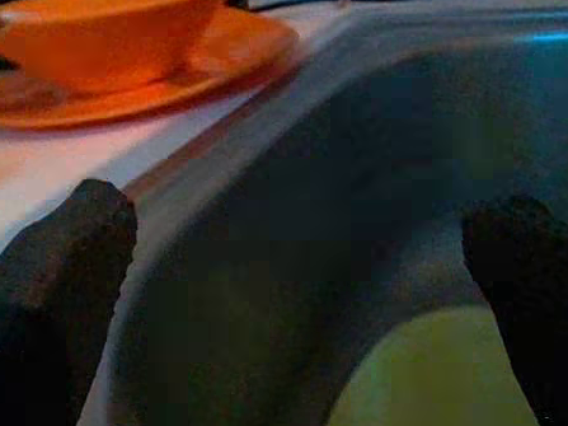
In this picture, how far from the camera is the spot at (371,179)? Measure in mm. ~320 mm
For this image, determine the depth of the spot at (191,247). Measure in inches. ~7.6 in
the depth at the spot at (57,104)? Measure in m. ~0.311 m
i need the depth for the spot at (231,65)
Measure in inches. ~12.3 in
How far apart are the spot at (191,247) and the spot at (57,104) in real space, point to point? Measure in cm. ~17.9 cm
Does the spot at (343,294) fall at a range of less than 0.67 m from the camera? Yes
